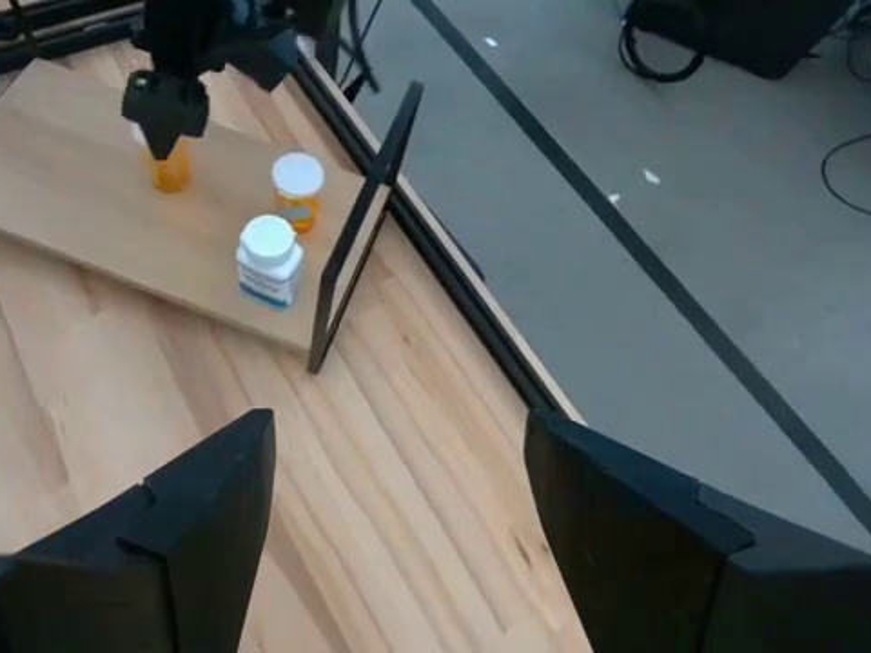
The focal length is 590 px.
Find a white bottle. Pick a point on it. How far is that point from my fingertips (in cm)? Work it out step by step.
Where the fingertips would meet: pixel (407, 429), depth ≈ 10.9 cm
White bottle: pixel (269, 254), depth ≈ 45.2 cm
Ahead = object depth − fingertip depth = 45.2 − 10.9 = 34.3 cm
Right of the fingertips ≈ -7.2 cm
Down from the fingertips ≈ -7.5 cm
Straight-line distance = √(ahead² + right² + down²) = √(34.3² + (-7.2)² + (-7.5)²) = 35.8 cm
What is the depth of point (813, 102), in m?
2.090
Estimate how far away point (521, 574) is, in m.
0.495
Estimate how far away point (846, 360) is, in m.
1.652
